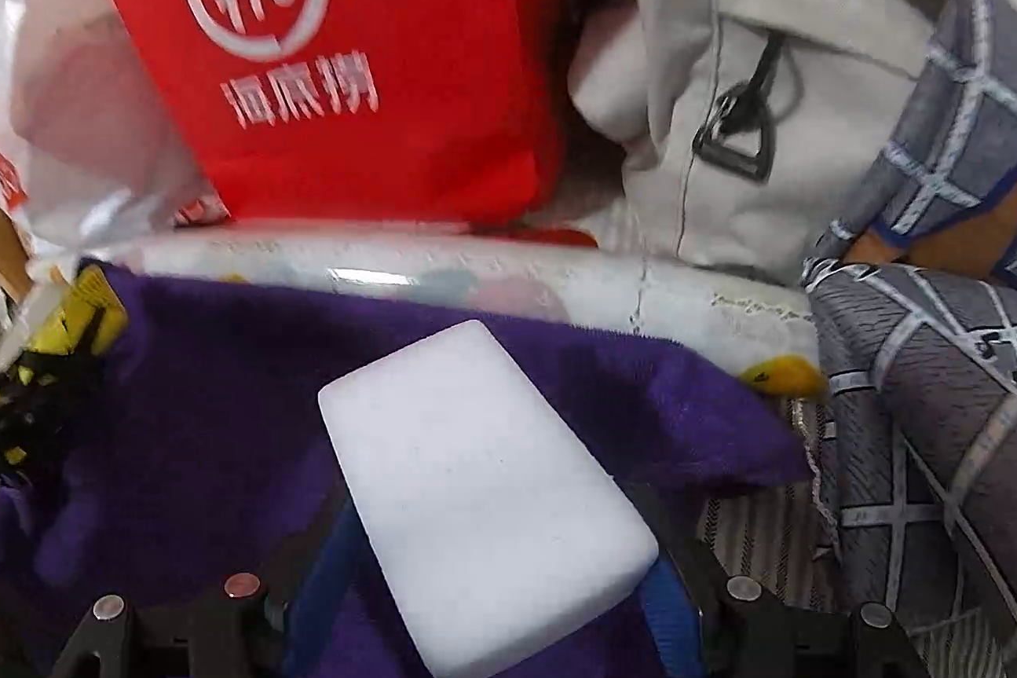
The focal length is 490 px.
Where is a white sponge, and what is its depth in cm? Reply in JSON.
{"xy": [484, 501], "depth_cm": 9.0}
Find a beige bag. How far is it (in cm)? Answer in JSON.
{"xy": [743, 69], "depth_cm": 14.3}
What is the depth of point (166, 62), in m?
0.183
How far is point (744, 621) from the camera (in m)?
0.063
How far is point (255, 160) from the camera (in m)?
0.237
